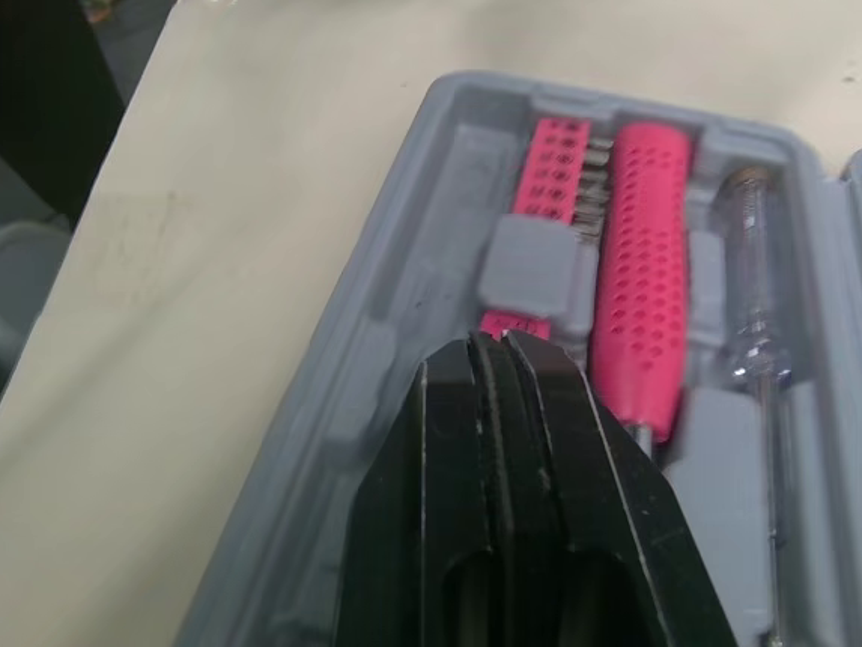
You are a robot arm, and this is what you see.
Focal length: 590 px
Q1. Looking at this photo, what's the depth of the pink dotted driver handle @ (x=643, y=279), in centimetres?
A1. Estimated at 14.0 centimetres.

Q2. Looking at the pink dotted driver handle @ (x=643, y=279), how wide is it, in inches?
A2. Close to 0.8 inches.

